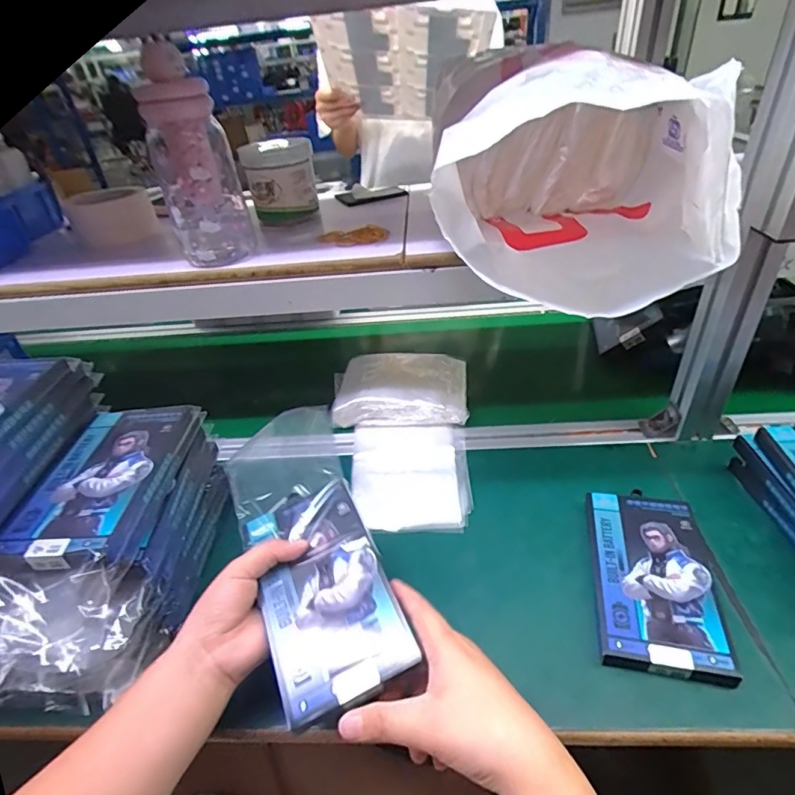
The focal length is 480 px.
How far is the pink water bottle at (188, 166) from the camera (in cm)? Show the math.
Edge pixels: (151, 36), (227, 265)
True size ≈ 25.0 cm
Apparent size = √((227 − 151)² + (265 − 36)²) = 241 px
Distance = focal length × true size / apparent size = 480 × 25.0 / 241 = 49.8 cm
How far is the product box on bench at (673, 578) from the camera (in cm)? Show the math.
Edge pixels: (666, 500), (666, 675)
True size ≈ 15.4 cm
Apparent size = 675 − 500 = 175 px
Distance = focal length × true size / apparent size = 480 × 15.4 / 175 = 42.2 cm
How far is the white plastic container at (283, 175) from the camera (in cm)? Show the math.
Edge pixels: (274, 138), (286, 223)
True size ≈ 10.7 cm
Apparent size = √((286 − 274)² + (223 − 138)²) = 86 px
Distance = focal length × true size / apparent size = 480 × 10.7 / 86 = 59.7 cm
